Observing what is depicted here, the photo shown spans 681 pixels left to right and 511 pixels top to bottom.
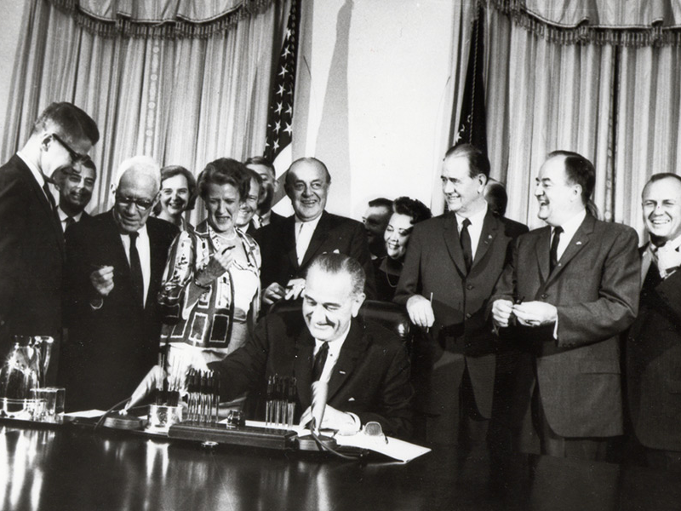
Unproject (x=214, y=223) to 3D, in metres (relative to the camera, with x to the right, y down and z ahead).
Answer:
(-0.69, -0.17, 4.02)

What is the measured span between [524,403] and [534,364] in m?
0.19

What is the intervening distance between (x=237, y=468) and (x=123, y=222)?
8.51ft

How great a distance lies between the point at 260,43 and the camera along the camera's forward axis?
179 inches

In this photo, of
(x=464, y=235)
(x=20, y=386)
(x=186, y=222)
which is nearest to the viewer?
(x=20, y=386)

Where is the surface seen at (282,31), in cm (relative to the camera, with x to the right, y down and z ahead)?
(-36, -138, 453)

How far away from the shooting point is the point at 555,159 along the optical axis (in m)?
3.14

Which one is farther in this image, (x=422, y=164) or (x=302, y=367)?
(x=422, y=164)

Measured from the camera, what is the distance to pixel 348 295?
277 cm

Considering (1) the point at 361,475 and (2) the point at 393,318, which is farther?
(2) the point at 393,318

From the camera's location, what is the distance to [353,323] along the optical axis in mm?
2740

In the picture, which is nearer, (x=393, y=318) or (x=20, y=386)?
(x=20, y=386)

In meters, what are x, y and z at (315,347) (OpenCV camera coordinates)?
(-0.09, 0.34, 2.71)

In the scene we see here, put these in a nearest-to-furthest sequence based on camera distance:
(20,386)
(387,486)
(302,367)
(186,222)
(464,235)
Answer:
1. (387,486)
2. (20,386)
3. (302,367)
4. (464,235)
5. (186,222)

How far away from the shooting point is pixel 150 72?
464cm

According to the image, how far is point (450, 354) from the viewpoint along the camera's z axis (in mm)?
3173

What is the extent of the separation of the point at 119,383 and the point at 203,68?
2042 mm

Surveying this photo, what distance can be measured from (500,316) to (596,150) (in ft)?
6.08

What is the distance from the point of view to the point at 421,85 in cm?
440

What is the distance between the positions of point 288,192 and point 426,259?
102 centimetres

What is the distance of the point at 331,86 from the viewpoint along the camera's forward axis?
4.56 meters

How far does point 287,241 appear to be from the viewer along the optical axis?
13.0 feet

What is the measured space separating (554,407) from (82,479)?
198 cm
